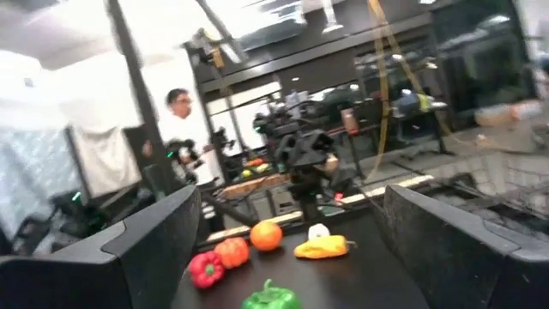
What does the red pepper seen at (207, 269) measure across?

6.6 cm

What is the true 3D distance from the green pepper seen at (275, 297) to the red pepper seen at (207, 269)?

28.1 cm

